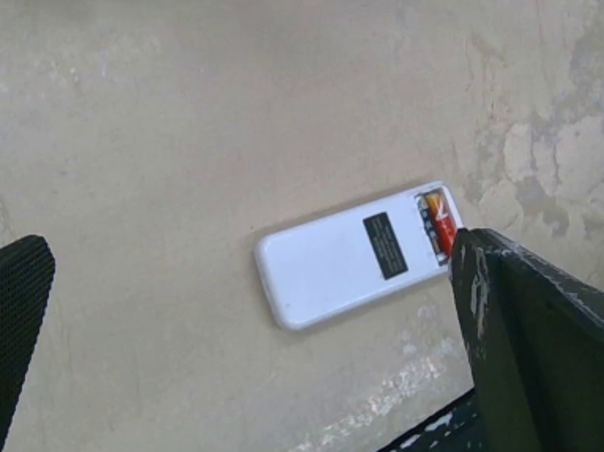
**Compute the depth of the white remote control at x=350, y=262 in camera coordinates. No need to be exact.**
0.38 m.

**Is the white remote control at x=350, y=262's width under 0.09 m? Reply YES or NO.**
YES.

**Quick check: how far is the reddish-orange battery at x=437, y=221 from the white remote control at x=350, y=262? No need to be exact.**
0.07 m.

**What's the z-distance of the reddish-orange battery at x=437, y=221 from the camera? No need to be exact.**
0.42 m.

